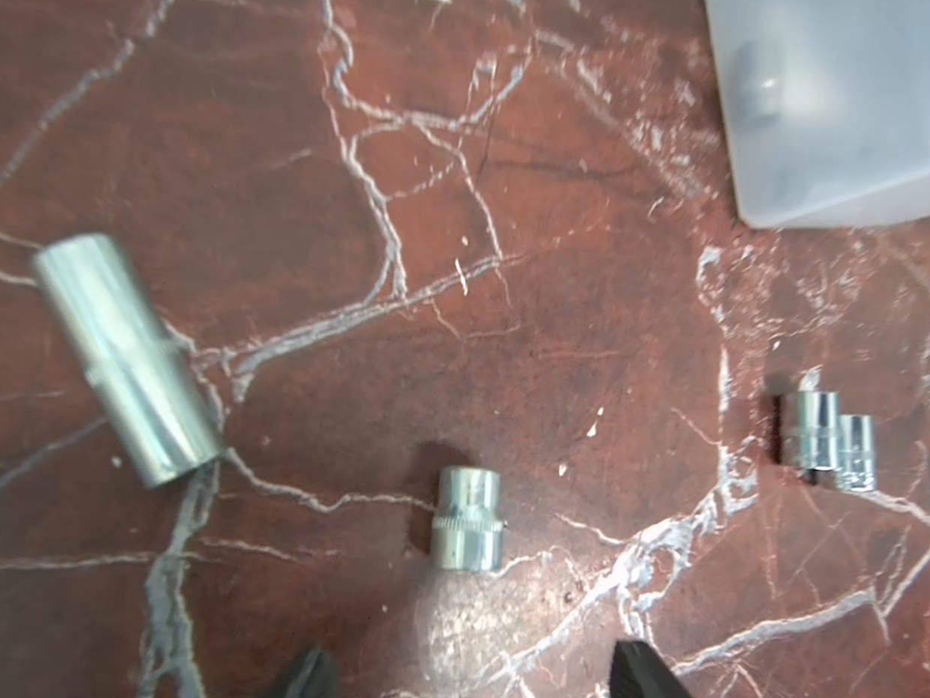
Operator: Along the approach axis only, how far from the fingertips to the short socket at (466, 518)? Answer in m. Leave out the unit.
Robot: 0.033
